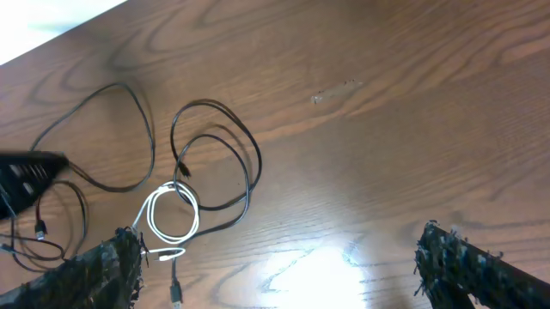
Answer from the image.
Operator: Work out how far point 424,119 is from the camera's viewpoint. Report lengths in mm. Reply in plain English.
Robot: As far as I can tell, point 424,119 is 410 mm from the camera.
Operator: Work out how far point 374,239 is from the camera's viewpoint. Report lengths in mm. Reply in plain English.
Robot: As far as I can tell, point 374,239 is 423 mm from the camera.
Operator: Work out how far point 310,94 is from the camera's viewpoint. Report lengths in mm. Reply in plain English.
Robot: As far as I can tell, point 310,94 is 448 mm from the camera.
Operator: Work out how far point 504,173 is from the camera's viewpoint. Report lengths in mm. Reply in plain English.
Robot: As far as I can tell, point 504,173 is 386 mm from the camera.
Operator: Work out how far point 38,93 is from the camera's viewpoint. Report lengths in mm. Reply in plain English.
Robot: As far as I can tell, point 38,93 is 569 mm from the camera.
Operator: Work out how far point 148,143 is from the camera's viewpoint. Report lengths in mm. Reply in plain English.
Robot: As far as I can tell, point 148,143 is 510 mm from the camera.
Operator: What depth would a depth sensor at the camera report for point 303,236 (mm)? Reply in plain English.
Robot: Along the camera's viewing axis, point 303,236 is 446 mm out.
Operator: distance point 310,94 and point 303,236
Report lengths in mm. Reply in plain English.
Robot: The direct distance between point 310,94 and point 303,236 works out to 228 mm.
